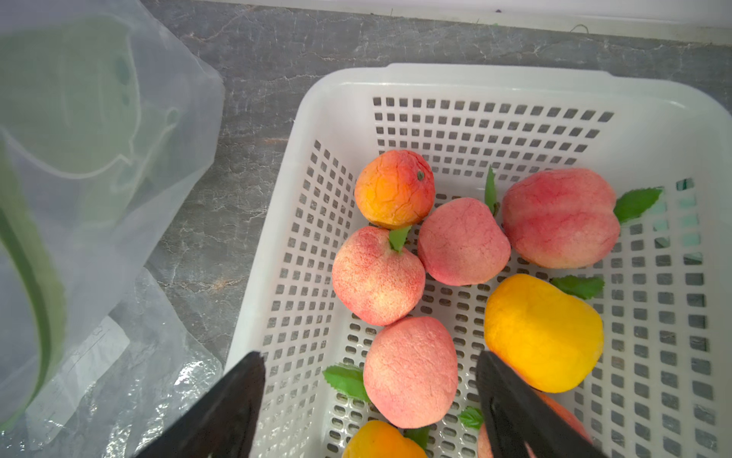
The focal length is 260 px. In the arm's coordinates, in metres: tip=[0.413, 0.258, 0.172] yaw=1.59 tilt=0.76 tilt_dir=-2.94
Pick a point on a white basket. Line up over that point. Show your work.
White basket: at (435, 79)
Where the gripper would land: (391, 338)
Offset right in the image ≈ 0.038 m
Offset up in the image ≈ 0.163 m
Image right, in the arm's axes = (cos(yaw), sin(yaw)) = (cos(1.59), sin(1.59)) = (-0.019, 1.000)
Image up, in the arm's axes = (-sin(yaw), cos(yaw)) = (-1.000, -0.019)
Move = offset right · image right + offset up · image up = 0.038 · (-0.019, 1.000) + 0.163 · (-1.000, -0.019) = (-0.164, 0.035) m
Target = tip + move = (0.413, 0.258) + (-0.164, 0.035) = (0.249, 0.293) m
Distance to move = √((-0.164)² + 0.035²) = 0.168 m
Lined up to begin with (within 0.02 m)? 0.168 ≥ 0.02, so no
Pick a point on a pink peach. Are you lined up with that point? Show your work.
Pink peach: at (410, 373)
Where the gripper would land: (391, 338)
Offset right in the image ≈ 0.013 m
Offset up in the image ≈ -0.018 m
Image right, in the arm's axes = (cos(yaw), sin(yaw)) = (cos(1.59), sin(1.59)) = (-0.019, 1.000)
Image up, in the arm's axes = (-sin(yaw), cos(yaw)) = (-1.000, -0.019)
Move = offset right · image right + offset up · image up = 0.013 · (-0.019, 1.000) + (-0.018) · (-1.000, -0.019) = (0.018, 0.013) m
Target = tip + move = (0.413, 0.258) + (0.018, 0.013) = (0.431, 0.271) m
Distance to move = √(0.018² + 0.013²) = 0.022 m
Lined up (within 0.02 m)? 0.022 ≥ 0.02, so no
